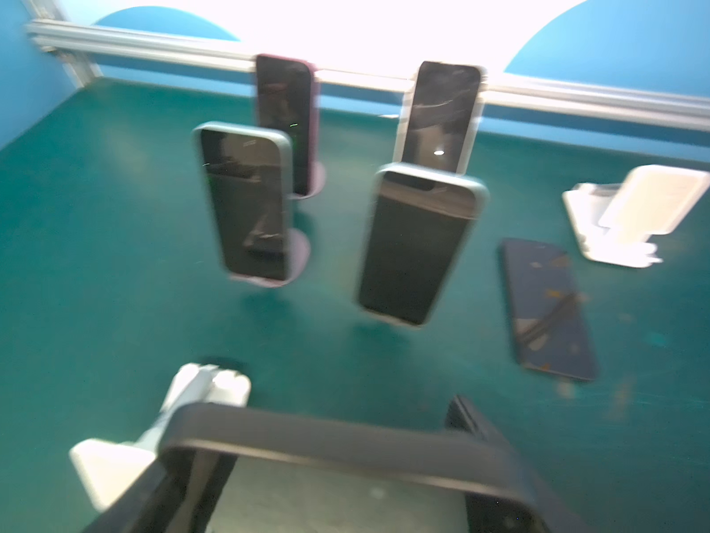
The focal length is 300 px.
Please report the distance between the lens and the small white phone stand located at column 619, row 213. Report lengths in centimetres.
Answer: 33.0 cm.
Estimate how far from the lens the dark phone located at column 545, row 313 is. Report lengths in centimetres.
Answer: 31.5 cm.
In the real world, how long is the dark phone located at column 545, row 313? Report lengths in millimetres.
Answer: 148 mm.
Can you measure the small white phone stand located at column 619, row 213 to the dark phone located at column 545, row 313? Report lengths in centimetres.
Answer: 13.8 cm.
